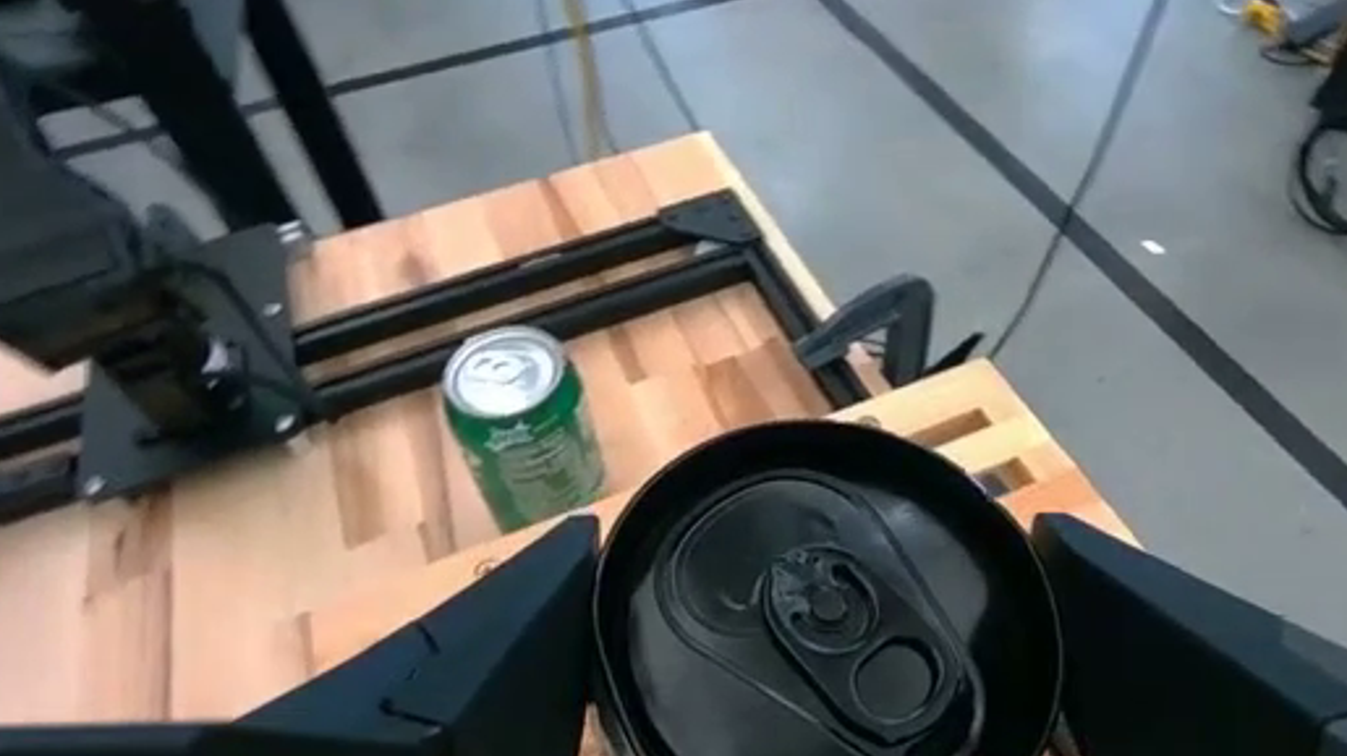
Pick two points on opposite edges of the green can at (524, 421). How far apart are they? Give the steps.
Real size ≈ 6.0 cm
Edge pixels: (462, 444), (585, 400)
Size in the image = √((585 − 462)² + (444 − 400)²) = 131 px
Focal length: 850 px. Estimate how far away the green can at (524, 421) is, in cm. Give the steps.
Depth = focal length × real size / size in the image = 850 × 6.0 / 131 = 38.9 cm
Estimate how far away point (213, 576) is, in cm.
46.9
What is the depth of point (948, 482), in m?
0.108
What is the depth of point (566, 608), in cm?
8.5
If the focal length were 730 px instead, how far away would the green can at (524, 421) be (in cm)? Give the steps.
Depth = focal length × real size / size in the image = 730 × 6.0 / 131 = 33.4 cm
